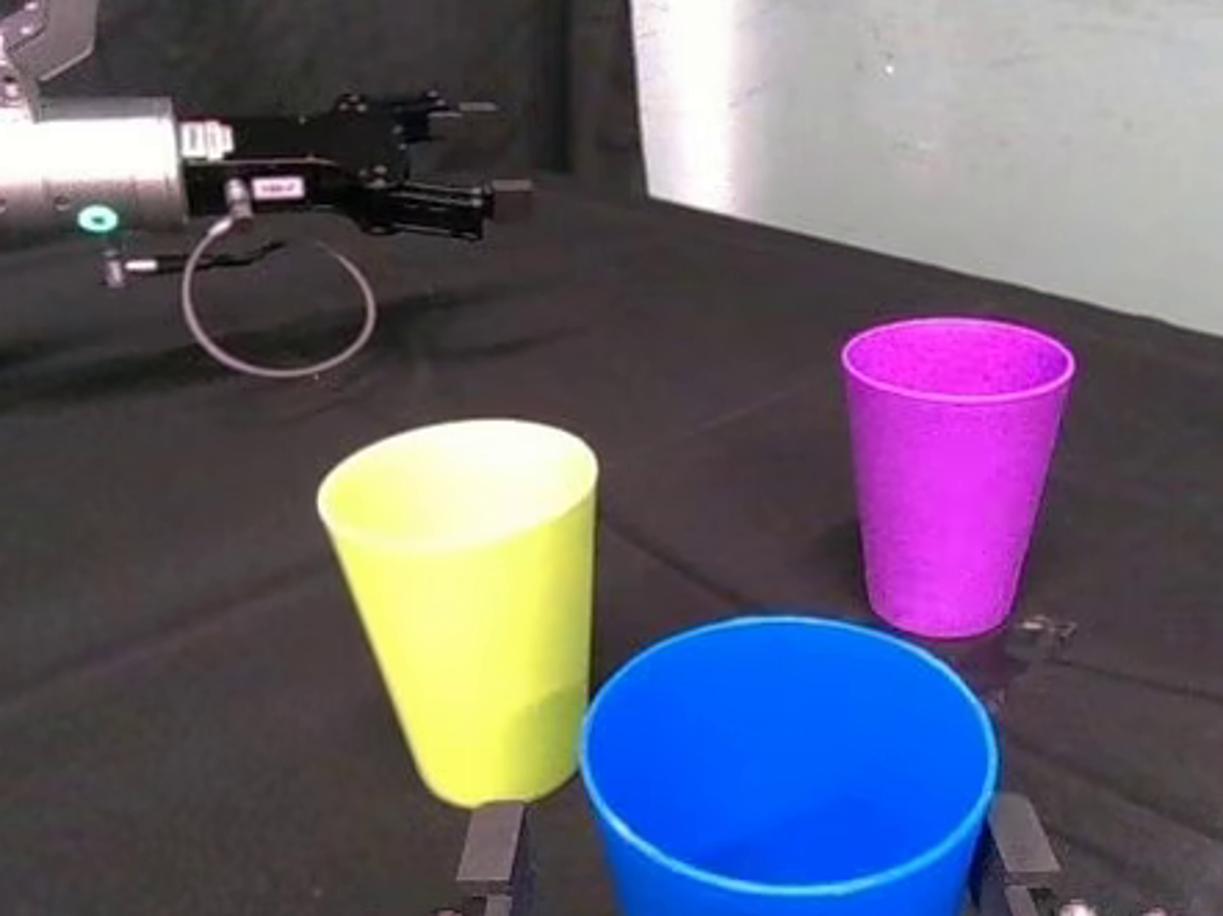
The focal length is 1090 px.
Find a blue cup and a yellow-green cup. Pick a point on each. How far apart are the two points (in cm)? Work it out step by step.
Blue cup: pixel (789, 828), depth ≈ 21.5 cm
Yellow-green cup: pixel (471, 601), depth ≈ 22.8 cm
Offset in the image plane ≈ 7.9 cm
Depth offset = 22.8 - 21.5 = 1.3 cm
Total distance = √(offset in the image plane² + depth offset²) = √(7.9² + 1.3²) = 8.0 cm
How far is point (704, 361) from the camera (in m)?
0.536
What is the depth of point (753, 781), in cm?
21.0
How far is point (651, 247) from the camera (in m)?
0.723
